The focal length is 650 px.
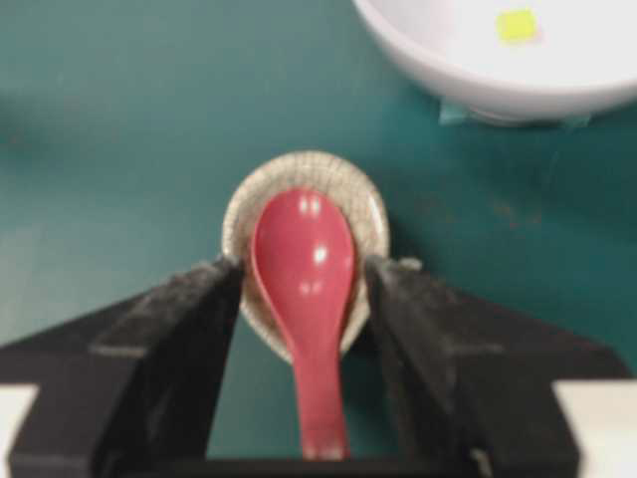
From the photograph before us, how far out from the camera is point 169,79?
32.7 centimetres

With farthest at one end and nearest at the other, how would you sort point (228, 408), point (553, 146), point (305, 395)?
1. point (553, 146)
2. point (228, 408)
3. point (305, 395)

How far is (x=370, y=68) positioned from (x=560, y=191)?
11.0 cm

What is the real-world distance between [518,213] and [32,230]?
0.211 metres

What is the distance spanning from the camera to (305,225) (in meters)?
0.243

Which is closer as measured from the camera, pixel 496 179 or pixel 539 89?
pixel 539 89

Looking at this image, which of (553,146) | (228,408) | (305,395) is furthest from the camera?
(553,146)

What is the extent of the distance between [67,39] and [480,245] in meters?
0.246

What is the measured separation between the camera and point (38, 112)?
32.3 centimetres

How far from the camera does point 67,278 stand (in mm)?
272

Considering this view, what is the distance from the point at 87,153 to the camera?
0.306m

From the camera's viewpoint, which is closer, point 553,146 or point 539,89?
point 539,89

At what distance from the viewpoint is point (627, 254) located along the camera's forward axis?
257 mm

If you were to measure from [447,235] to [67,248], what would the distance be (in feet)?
0.534

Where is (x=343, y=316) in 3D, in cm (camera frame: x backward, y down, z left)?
(-22.6, 2.4, -1.0)

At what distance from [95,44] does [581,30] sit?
0.246 meters

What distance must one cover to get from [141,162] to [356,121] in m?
0.102

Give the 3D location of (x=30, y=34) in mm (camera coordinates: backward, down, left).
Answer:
(-355, -118, 156)

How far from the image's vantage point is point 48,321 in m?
0.262

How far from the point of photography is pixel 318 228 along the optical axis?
242 mm

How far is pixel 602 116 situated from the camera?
0.964 ft

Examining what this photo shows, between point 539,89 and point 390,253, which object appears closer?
point 539,89

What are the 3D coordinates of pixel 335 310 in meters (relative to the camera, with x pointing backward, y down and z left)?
(-0.223, 0.021, -0.007)
